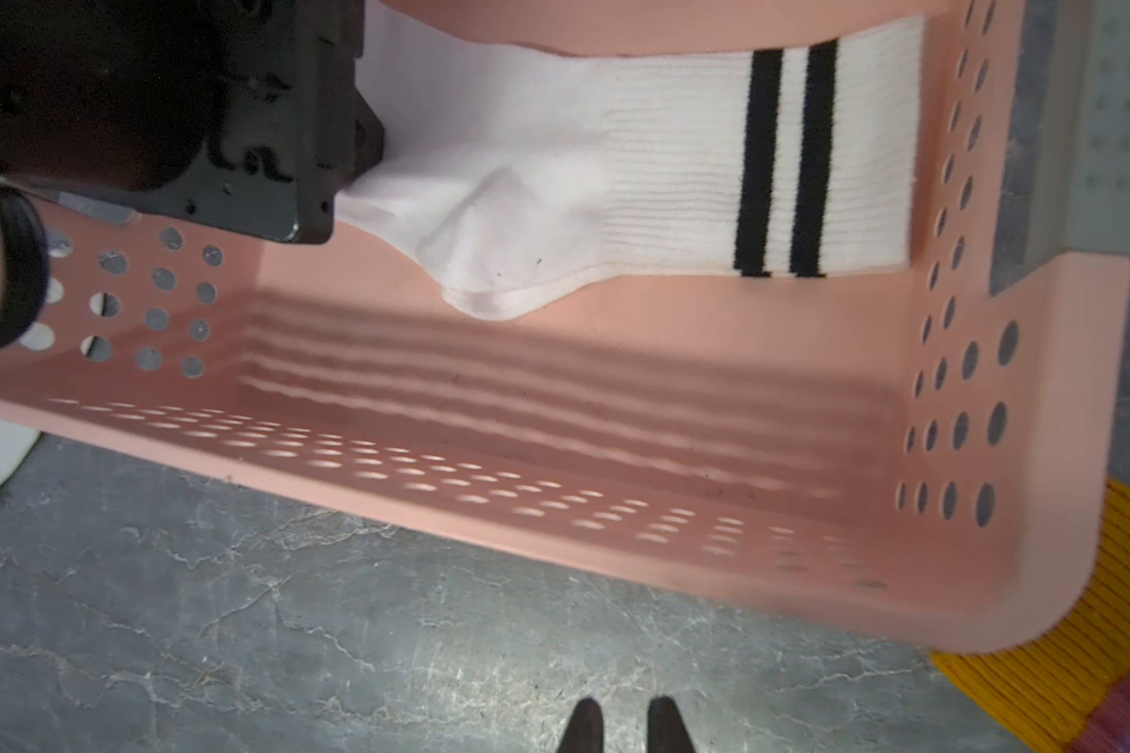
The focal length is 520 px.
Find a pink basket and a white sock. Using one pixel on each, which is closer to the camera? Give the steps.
Pink basket: pixel (819, 450), depth ≈ 17.4 cm
White sock: pixel (561, 172), depth ≈ 20.0 cm
Comparison: 17.4 < 20.0
Closer to the camera: pink basket
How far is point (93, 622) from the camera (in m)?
0.248
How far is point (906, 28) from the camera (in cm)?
16.9
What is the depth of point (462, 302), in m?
0.208
